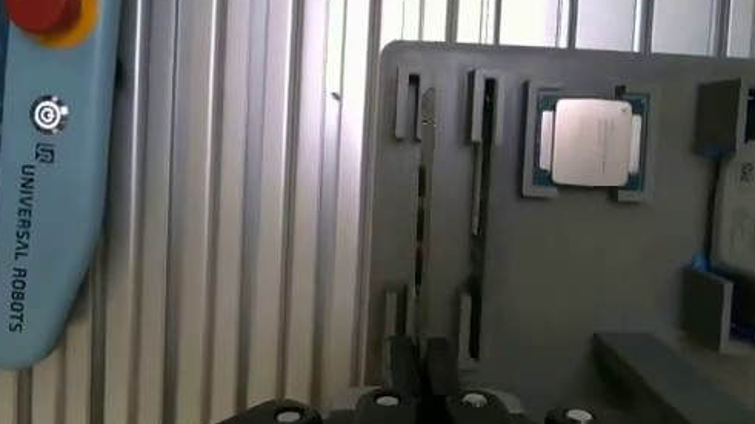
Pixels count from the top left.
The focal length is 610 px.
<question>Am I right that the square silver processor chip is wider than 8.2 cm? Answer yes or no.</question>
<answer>No.</answer>
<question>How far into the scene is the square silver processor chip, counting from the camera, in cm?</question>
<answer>Approximately 29.3 cm.</answer>
